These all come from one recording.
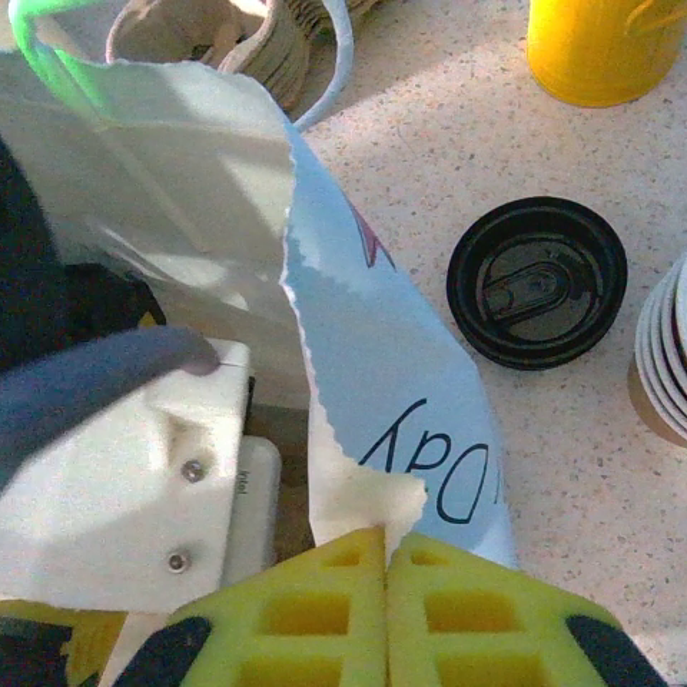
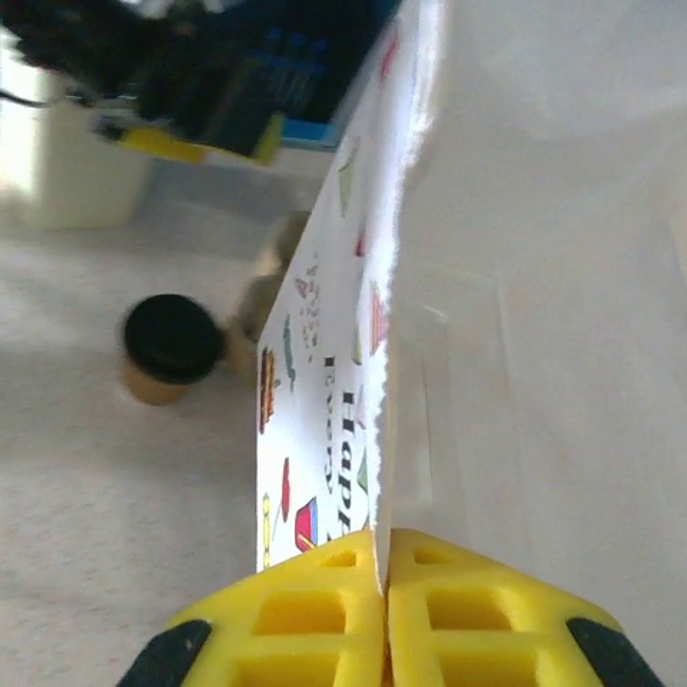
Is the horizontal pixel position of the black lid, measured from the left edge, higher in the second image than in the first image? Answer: no
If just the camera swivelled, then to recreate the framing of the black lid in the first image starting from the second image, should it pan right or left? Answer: left
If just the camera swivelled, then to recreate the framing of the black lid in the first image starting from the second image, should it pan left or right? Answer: left
